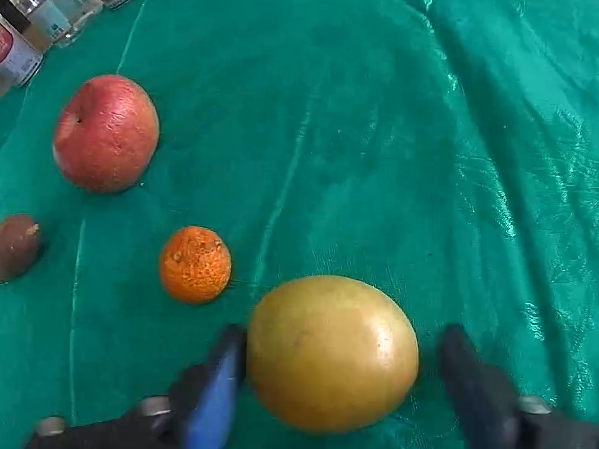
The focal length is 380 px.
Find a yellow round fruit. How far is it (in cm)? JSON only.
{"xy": [332, 352], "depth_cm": 9.2}
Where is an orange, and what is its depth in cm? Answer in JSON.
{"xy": [195, 264], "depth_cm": 14.1}
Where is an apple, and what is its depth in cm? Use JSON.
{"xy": [106, 134], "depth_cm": 16.2}
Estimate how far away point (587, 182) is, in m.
0.128
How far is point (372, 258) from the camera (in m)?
0.143
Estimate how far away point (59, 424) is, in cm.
6.2
